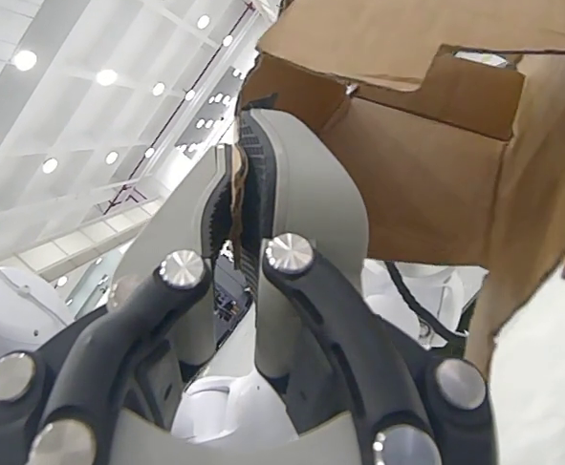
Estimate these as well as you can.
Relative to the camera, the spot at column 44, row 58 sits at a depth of 4.06 meters.
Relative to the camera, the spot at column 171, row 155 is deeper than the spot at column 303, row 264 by 6.61 meters.
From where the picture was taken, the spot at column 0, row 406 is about 0.07 meters away.
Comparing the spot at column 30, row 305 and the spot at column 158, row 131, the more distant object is the spot at column 158, row 131.
